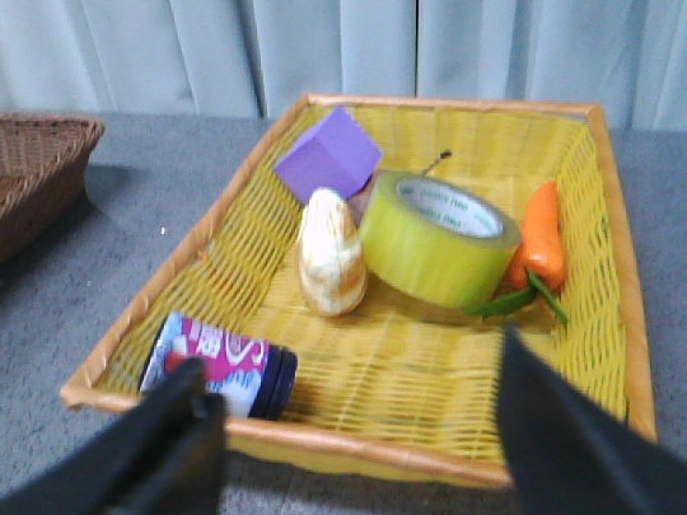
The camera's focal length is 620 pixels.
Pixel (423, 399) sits 392 mm from the camera.
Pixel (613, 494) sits 72 mm from the camera.
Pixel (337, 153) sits 509 mm from the camera.
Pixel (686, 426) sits 375 mm from the camera.
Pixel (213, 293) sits 444 mm from the camera.
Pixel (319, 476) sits 361 mm from the camera.
